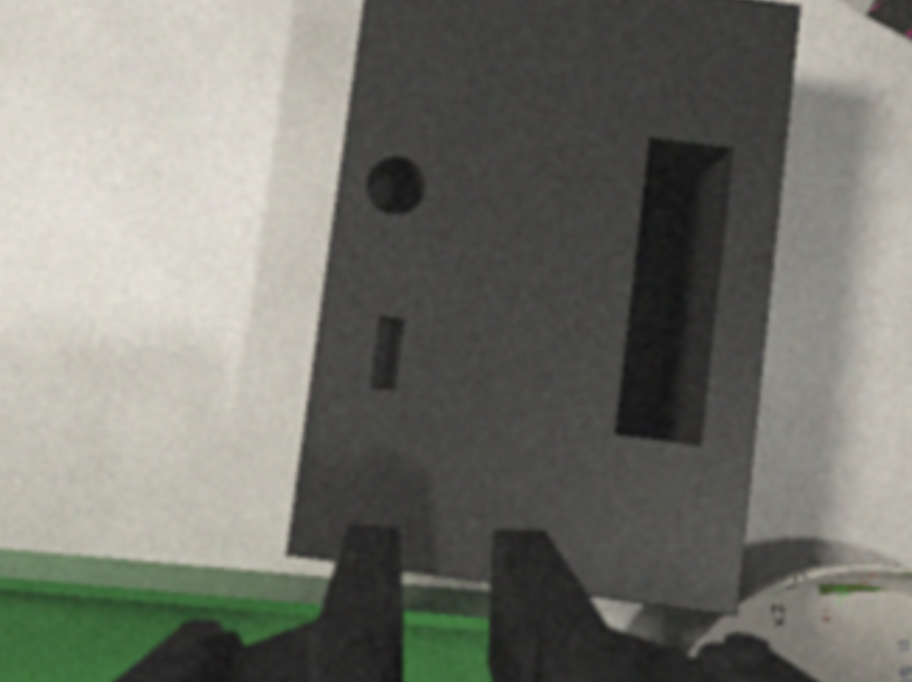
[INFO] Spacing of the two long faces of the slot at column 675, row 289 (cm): 1.6cm
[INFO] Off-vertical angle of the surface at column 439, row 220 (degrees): 90 degrees
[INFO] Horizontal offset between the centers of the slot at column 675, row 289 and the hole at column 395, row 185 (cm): 5.5cm
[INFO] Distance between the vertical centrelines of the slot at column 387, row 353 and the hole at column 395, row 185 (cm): 3.1cm
